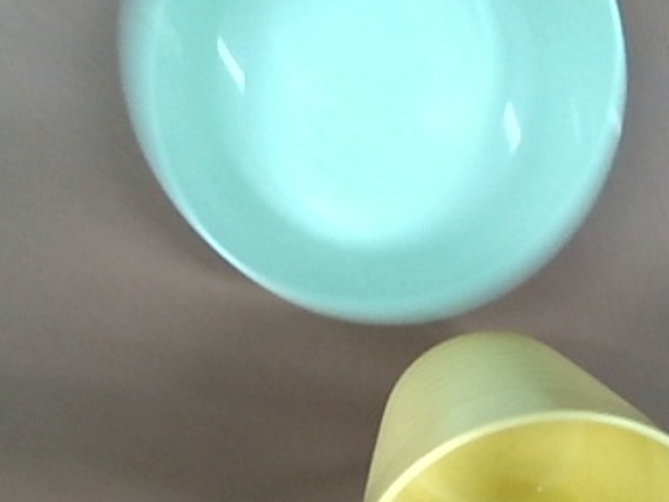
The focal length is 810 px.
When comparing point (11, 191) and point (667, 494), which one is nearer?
point (667, 494)

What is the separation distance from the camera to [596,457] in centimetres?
21.5

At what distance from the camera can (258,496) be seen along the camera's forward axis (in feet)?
0.864

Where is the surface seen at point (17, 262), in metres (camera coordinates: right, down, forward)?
(-0.095, 0.004, 0.255)

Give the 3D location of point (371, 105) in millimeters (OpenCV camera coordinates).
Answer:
(12, -43, 247)

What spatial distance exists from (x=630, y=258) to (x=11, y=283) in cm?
19.3

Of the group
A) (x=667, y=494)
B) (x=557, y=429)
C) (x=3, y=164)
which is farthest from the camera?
(x=3, y=164)

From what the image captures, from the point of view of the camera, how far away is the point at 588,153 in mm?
218

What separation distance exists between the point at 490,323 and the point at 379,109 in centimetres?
7.5

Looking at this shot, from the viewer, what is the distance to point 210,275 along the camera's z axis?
255 mm

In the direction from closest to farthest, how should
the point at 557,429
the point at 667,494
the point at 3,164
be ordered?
1. the point at 667,494
2. the point at 557,429
3. the point at 3,164

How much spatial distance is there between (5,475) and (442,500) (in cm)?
13.9

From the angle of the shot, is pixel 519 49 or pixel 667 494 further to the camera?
pixel 519 49

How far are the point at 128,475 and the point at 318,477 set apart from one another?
0.061 meters

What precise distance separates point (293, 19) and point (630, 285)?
133 millimetres

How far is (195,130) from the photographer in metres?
0.220

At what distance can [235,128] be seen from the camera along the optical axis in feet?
0.791

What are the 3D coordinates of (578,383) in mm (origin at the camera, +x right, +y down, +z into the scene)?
(56, 30, 180)

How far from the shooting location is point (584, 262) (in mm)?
254

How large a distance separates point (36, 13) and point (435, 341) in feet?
0.503

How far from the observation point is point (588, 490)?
215mm

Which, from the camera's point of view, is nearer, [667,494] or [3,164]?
[667,494]

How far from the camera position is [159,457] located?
0.262m
